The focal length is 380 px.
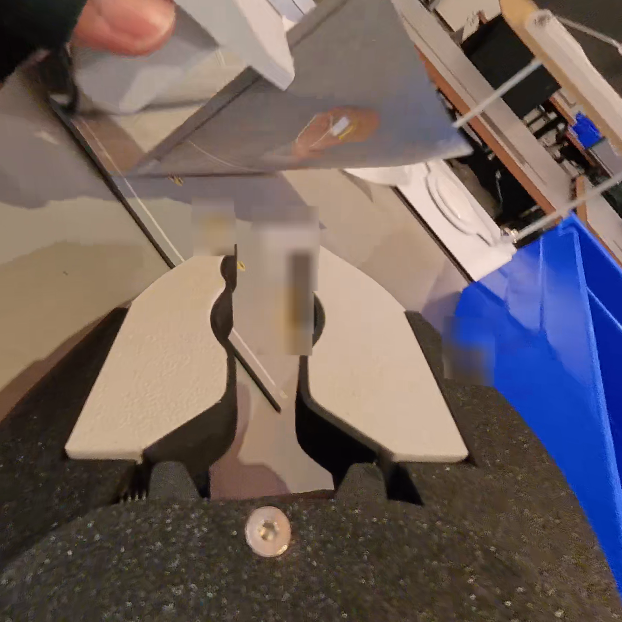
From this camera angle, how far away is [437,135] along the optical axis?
18.4 cm

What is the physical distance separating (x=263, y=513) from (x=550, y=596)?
38 mm

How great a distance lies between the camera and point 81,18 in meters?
0.081

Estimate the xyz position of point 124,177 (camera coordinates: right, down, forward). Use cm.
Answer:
(-9.6, -6.9, 17.6)

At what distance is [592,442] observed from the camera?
0.151 metres

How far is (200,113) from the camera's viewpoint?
0.486 feet

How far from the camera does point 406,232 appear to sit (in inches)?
13.97

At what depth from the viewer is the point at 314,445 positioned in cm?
7.8

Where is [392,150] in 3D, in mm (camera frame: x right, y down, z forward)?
(41, -84, 193)

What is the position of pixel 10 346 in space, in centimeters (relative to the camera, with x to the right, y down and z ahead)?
(-10.9, 1.3, 12.5)

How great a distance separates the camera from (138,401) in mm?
69

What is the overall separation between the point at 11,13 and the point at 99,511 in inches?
4.31

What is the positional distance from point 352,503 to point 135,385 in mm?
45

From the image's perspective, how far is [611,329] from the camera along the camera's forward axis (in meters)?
0.343

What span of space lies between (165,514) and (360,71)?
0.499ft

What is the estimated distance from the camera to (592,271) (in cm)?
32.5
